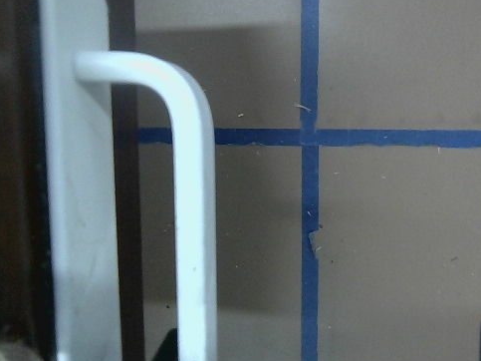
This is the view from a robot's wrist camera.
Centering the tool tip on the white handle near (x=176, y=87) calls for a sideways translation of 1.8 inches to the left.
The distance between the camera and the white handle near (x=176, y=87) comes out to 5.0 inches.
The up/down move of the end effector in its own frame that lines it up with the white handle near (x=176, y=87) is 3.2 inches up.
